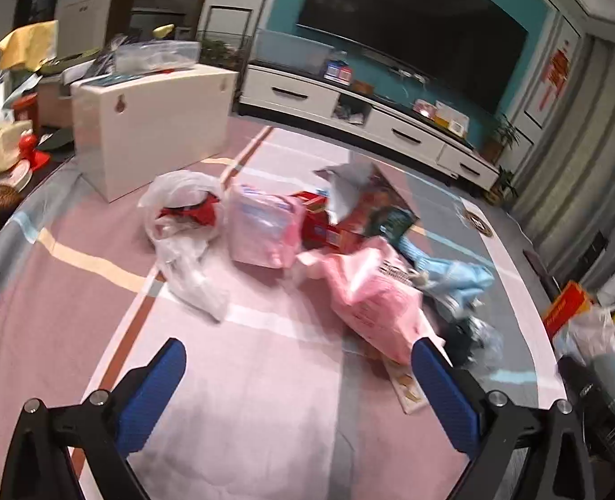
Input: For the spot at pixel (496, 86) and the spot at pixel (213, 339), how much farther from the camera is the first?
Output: approximately 137.5 cm
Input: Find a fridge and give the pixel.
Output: I can't tell, because I don't see any fridge.
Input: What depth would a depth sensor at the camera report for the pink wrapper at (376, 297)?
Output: approximately 15.8 cm
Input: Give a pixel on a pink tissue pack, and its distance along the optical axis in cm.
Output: (263, 227), 19.3 cm
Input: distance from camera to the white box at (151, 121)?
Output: approximately 22.2 cm
